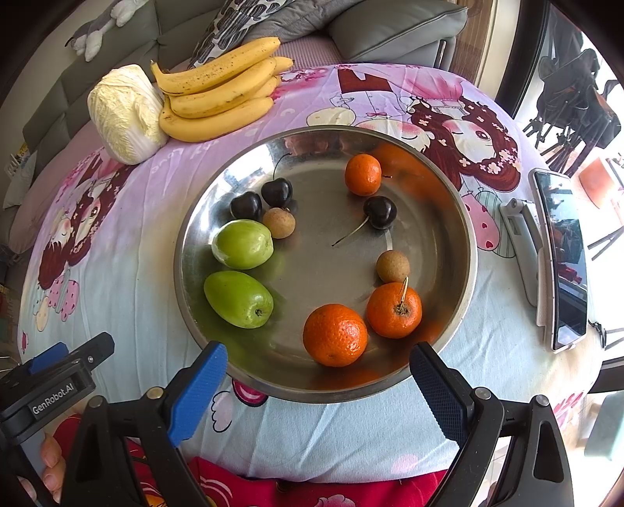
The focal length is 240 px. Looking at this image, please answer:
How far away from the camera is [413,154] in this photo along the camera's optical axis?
18.0cm

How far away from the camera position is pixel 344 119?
0.239 m

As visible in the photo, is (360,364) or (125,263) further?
(125,263)

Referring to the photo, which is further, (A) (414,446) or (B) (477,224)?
(B) (477,224)

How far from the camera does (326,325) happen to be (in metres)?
0.137

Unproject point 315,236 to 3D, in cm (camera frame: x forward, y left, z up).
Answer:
(19.6, 0.1, 3.2)

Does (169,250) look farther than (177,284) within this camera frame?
Yes

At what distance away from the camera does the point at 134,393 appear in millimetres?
157

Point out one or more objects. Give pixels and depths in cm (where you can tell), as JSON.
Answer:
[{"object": "cabbage", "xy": [123, 113]}, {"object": "metal bowl", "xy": [466, 218], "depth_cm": 15.2}]

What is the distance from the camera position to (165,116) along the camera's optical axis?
0.235m

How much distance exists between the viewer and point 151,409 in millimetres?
55

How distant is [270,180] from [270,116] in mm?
135

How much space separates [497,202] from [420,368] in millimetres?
207

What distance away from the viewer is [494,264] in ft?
0.542

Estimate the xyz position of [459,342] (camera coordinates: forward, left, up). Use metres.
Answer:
(0.146, -0.103, -0.048)

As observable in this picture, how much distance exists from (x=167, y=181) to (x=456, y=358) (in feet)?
1.164

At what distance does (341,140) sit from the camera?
206 millimetres

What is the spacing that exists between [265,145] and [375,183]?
112mm
